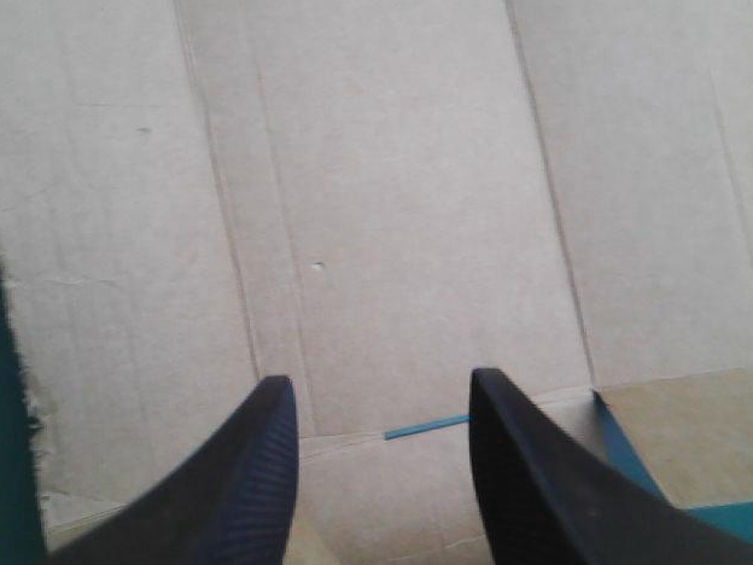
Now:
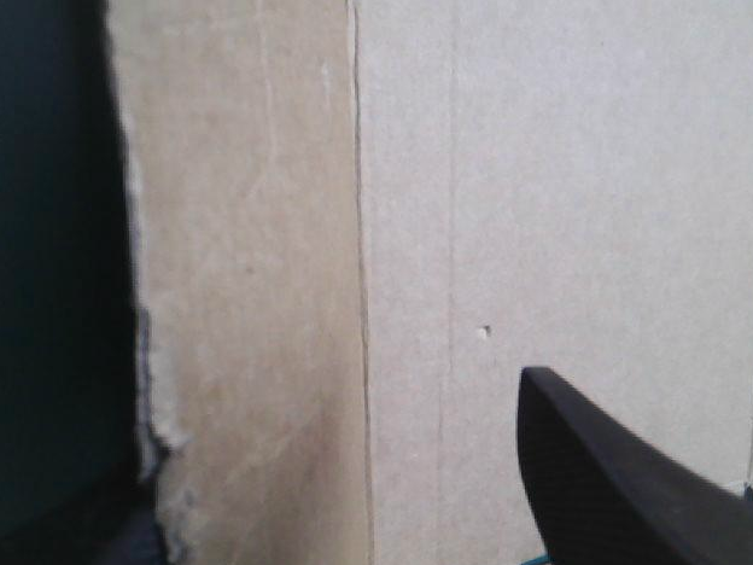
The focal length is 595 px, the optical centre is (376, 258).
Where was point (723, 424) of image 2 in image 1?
[548, 332]
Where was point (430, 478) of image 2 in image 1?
[295, 362]
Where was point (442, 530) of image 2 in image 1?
[310, 399]
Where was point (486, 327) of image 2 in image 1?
[320, 264]
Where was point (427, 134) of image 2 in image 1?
[257, 154]
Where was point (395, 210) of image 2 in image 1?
[243, 198]
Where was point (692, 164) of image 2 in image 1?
[460, 151]
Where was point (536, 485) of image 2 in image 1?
on the gripper
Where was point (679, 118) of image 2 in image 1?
[441, 124]
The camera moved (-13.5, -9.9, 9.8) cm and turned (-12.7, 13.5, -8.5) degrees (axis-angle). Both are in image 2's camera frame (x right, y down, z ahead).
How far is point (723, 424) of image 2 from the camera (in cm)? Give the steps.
Same point in image 1: (548, 332)
Lens distortion: small
Corrected for the turn = (548, 332) rotated by (12.7, -13.5, 8.5) degrees = (400, 213)
Shift in x = 400 − 723 = -323 px
Pixels from centre = 400 − 376 = 24 px
Depth = (focal length × move right − pixels from centre × move ahead) ÷ shift = (595 × (-13.5) − 24 × 9.8) ÷ (-323) = (-8032.5 − 235.2) ÷ (-323) = -8267.7 ÷ (-323) = 25.6 cm
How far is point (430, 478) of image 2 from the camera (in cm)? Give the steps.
Same point in image 1: (295, 362)
Lens distortion: small
Corrected for the turn = (295, 362) rotated by (12.7, -13.5, 8.5) degrees = (141, 207)
Shift in x = 141 − 430 = -289 px
Pixels from centre = 141 − 376 = -235 px
Depth = (focal length × move right − pixels from centre × move ahead) ÷ shift = (595 × (-13.5) − (-235) × 9.8) ÷ (-289) = (-8032.5 − (-2303)) ÷ (-289) = -5729.5 ÷ (-289) = 19.8 cm
